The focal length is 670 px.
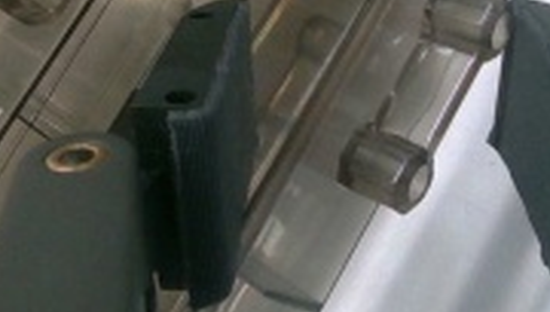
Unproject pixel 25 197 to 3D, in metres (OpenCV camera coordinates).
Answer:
(-0.026, 0.004, 0.074)

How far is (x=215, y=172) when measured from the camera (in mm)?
85

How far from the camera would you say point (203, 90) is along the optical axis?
3.35 inches

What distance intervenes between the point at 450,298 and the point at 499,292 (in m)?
0.010

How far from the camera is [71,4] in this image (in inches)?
4.02

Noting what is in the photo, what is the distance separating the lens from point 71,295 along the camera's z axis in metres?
0.061

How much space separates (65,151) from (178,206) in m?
0.015

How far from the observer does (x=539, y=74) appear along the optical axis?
0.095 meters

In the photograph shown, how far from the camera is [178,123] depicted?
0.081m

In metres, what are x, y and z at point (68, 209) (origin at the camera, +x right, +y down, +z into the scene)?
(-0.021, 0.005, 0.072)

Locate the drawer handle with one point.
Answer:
(426, 96)

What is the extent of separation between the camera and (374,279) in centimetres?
14.5

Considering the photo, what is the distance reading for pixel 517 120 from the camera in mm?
105
